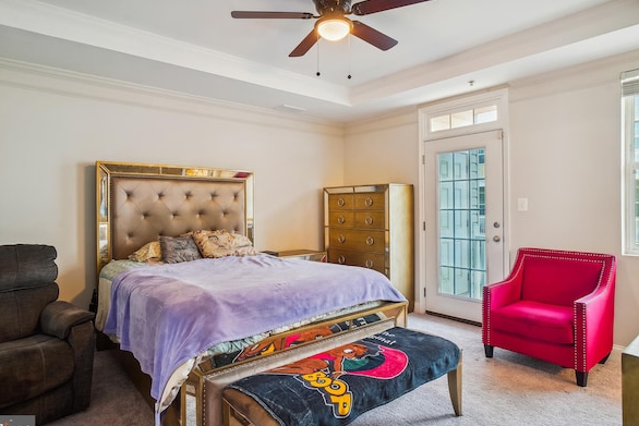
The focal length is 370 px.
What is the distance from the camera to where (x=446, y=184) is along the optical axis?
14.3 feet

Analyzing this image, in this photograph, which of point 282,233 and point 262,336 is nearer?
point 262,336

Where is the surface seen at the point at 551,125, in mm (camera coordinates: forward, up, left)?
(3544, 830, -2197)

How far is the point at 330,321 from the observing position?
241cm

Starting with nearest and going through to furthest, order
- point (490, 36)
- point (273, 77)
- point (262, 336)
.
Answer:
point (262, 336) → point (490, 36) → point (273, 77)

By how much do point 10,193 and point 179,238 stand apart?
1.38 metres

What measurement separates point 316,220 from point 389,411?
3.12 metres

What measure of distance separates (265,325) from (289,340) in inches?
8.7

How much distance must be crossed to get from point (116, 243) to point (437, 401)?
9.77 ft

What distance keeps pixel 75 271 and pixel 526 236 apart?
14.1ft

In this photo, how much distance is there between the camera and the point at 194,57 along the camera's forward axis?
3217 mm

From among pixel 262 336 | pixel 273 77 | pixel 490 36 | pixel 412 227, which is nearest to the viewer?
pixel 262 336

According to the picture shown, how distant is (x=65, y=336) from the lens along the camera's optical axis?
2231 millimetres

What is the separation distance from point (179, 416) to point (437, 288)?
3348 millimetres

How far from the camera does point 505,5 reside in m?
2.66

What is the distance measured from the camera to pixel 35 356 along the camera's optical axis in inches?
81.3

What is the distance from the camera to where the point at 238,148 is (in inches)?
173

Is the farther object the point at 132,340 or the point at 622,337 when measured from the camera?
the point at 622,337

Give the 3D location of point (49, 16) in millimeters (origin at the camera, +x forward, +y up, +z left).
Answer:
(2530, 1393, 1915)

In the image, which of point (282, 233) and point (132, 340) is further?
point (282, 233)

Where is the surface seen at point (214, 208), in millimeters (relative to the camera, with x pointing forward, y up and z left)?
(4029, 49, 1165)

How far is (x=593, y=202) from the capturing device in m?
3.31

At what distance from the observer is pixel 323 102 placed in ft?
14.2
